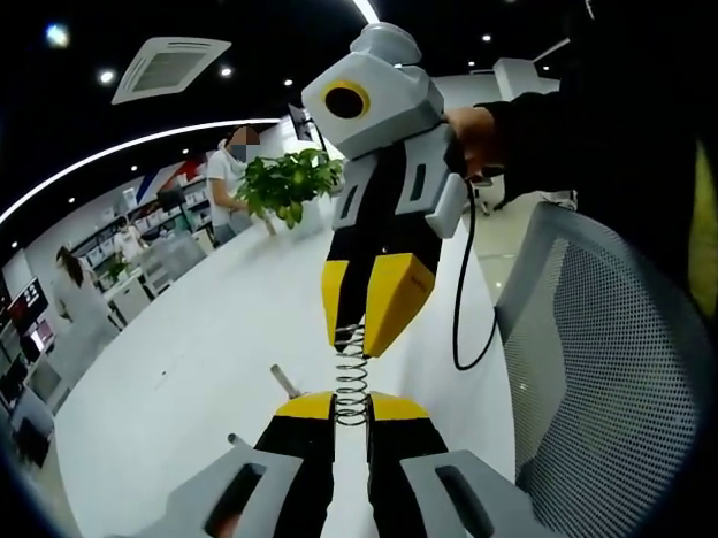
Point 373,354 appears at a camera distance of 103 mm.
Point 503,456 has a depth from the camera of 139 mm.
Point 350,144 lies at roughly 150 mm from the camera.
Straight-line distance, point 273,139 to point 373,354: 6093 mm.
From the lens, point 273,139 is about 4933 mm away.
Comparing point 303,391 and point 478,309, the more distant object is point 478,309.
